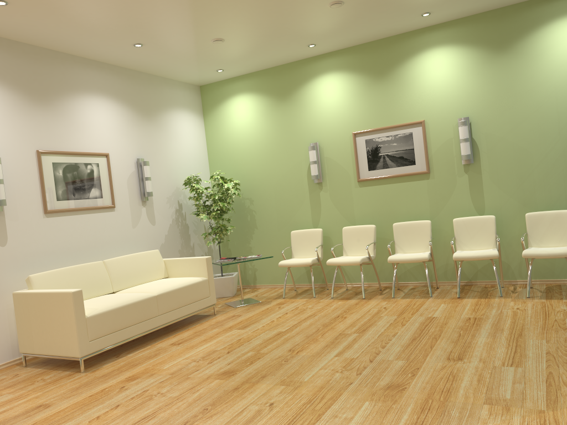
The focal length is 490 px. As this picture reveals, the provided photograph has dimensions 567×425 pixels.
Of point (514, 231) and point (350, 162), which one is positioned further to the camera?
point (350, 162)

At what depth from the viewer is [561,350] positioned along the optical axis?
367 centimetres

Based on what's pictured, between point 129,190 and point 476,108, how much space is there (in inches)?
179

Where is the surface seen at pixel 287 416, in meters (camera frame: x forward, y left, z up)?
(3.06, -0.03, -1.27)

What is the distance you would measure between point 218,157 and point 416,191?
323 cm

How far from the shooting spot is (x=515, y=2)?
5770mm

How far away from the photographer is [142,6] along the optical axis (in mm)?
4737

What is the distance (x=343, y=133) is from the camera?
22.8 ft

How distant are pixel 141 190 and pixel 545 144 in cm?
510

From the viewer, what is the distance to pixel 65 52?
228 inches

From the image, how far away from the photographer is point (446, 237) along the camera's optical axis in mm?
6382

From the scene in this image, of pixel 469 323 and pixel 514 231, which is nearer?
pixel 469 323

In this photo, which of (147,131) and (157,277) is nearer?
(157,277)

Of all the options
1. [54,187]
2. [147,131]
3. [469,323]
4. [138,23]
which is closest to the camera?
[469,323]

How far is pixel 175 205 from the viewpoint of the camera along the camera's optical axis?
7.27 metres

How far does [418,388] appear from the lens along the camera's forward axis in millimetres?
3261

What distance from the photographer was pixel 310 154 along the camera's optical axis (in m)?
7.04

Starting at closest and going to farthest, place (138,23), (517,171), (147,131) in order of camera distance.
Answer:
(138,23)
(517,171)
(147,131)

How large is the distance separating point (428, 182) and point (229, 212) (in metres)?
3.18

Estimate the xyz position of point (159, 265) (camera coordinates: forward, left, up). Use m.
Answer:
(6.29, 1.59, -0.68)

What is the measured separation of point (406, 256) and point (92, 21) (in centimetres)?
433

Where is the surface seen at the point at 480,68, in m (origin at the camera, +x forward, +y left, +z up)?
(6.04, -2.43, 1.77)

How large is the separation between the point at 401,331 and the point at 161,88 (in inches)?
192
